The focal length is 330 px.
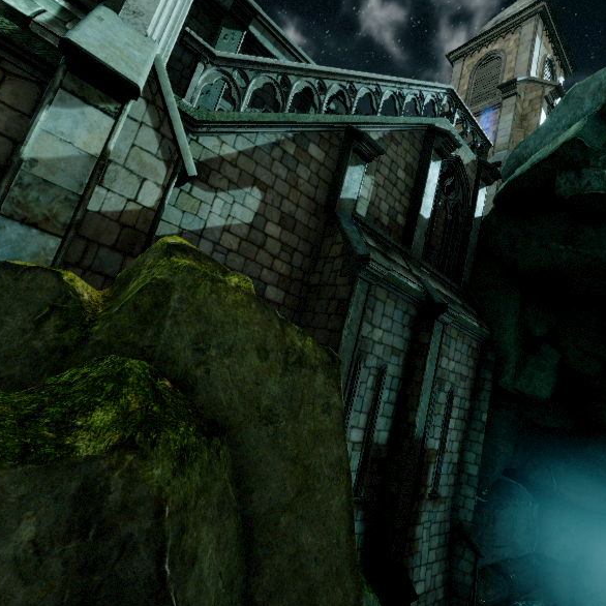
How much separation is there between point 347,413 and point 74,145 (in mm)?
6720

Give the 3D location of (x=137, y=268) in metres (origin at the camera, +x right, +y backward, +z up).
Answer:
(-1.55, -3.09, 0.33)

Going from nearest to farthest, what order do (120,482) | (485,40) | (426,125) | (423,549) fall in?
1. (120,482)
2. (423,549)
3. (426,125)
4. (485,40)

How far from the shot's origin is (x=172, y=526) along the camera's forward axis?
4.67 feet

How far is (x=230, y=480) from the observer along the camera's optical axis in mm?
1978

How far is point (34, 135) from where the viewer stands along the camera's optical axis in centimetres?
341

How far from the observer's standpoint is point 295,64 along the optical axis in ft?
23.7

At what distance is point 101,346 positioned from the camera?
7.20 feet

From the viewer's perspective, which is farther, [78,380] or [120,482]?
[78,380]

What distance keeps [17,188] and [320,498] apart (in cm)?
410

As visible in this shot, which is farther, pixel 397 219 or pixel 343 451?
pixel 397 219

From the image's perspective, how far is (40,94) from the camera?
12.1 ft

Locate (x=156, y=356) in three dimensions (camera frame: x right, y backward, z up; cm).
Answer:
(-95, -215, -34)

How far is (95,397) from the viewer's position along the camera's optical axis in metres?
1.65

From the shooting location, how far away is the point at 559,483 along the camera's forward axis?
13944 millimetres

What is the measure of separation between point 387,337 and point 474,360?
4.69 meters

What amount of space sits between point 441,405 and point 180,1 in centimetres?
1096

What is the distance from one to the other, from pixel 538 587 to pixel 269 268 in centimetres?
1893

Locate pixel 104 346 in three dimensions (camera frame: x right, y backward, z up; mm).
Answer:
(-1307, -2194, -288)

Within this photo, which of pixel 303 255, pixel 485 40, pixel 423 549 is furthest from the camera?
pixel 485 40

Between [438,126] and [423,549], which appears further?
[438,126]

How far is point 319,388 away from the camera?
9.30ft

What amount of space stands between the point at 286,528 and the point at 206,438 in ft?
2.90
